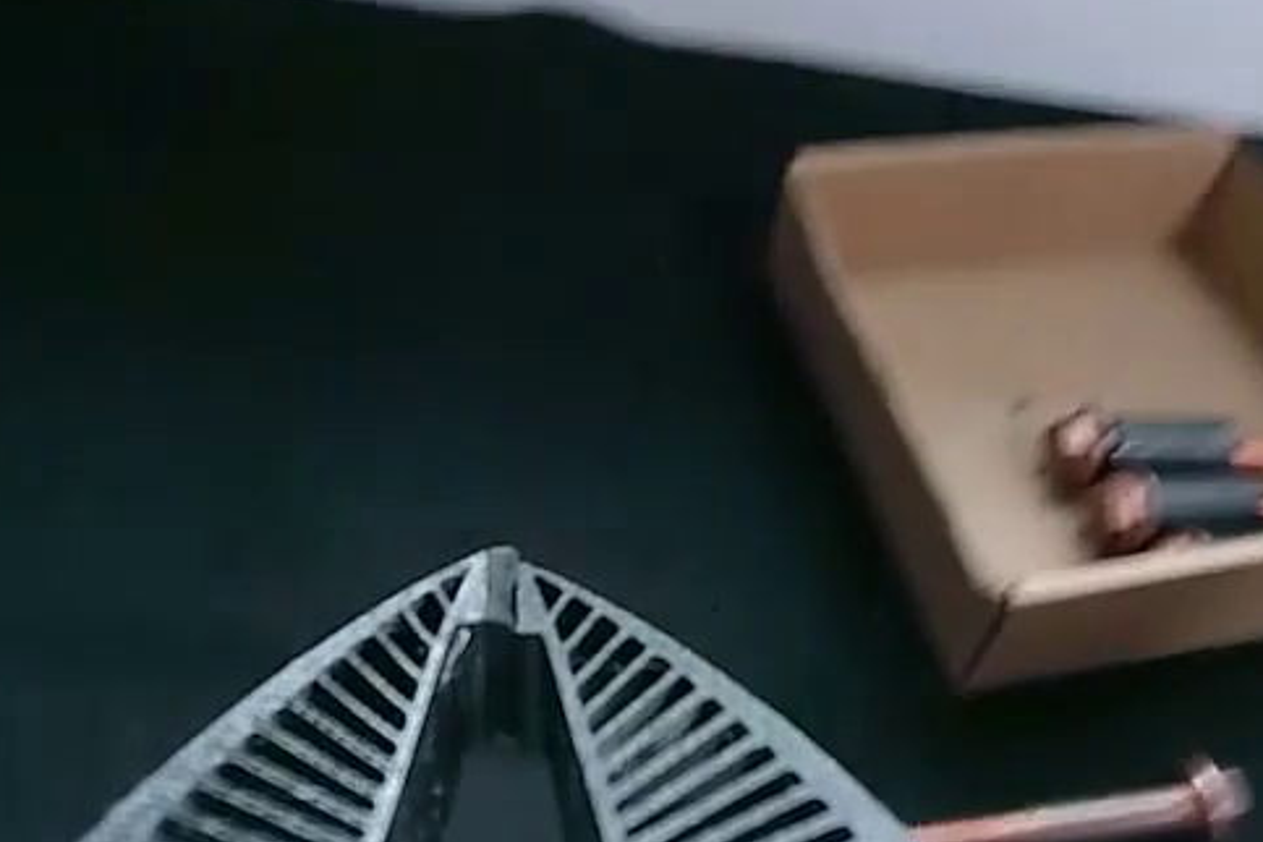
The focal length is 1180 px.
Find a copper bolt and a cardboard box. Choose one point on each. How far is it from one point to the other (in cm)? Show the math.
Copper bolt: at (1206, 806), depth ~ 32.1 cm
Cardboard box: at (989, 283), depth ~ 49.9 cm
Offset across the image ~ 16.0 cm
Depth offset = 49.9 - 32.1 = 17.8 cm
Distance = sqrt(offset across the image**2 + depth offset**2) = sqrt(16.0**2 + 17.8**2) = 23.9 cm
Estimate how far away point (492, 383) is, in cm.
41.2
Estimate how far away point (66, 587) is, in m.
0.333
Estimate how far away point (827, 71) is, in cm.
60.5
